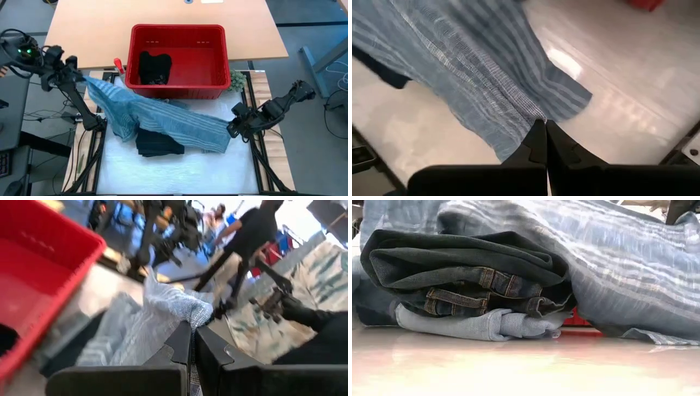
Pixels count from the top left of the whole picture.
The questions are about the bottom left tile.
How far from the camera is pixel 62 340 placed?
19.11 inches

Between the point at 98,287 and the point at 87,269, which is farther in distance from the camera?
the point at 98,287

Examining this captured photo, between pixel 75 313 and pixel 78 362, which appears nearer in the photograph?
pixel 78 362

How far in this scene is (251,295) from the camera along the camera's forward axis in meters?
3.046

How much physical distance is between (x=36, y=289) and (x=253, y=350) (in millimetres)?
2840

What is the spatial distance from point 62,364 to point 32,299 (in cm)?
30.3

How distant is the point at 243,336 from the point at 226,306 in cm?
209.3

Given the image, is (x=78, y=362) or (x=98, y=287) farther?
(x=98, y=287)

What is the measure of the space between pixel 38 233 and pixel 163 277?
68.3 centimetres

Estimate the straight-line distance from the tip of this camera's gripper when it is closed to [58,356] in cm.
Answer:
46.0

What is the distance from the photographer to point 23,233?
2.084 ft

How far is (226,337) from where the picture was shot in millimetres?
2896

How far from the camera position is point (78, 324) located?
590 millimetres

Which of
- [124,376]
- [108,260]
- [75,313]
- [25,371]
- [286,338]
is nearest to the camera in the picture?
[124,376]

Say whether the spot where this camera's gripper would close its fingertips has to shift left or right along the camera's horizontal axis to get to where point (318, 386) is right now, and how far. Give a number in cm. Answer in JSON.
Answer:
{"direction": "right", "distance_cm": 1.9}

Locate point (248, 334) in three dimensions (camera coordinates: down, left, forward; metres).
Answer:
(0.572, -1.199, 2.879)

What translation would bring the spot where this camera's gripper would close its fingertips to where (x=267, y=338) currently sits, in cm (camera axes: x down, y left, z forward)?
(54.9, -136.1, 249.7)

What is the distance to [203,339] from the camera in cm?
8.0

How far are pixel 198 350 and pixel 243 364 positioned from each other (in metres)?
0.033

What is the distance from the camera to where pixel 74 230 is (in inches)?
24.31

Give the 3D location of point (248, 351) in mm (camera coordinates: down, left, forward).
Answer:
(820, -1158, 2778)

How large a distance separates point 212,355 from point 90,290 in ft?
2.602

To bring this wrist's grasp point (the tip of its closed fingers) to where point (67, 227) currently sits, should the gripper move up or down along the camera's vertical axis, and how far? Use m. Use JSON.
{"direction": "up", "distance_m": 0.272}

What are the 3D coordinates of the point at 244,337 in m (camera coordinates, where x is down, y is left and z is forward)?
(0.628, -1.139, 2.933)

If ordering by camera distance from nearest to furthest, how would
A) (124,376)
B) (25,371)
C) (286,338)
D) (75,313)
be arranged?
(124,376) → (25,371) → (75,313) → (286,338)

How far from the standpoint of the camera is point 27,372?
457 millimetres

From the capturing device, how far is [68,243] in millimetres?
651
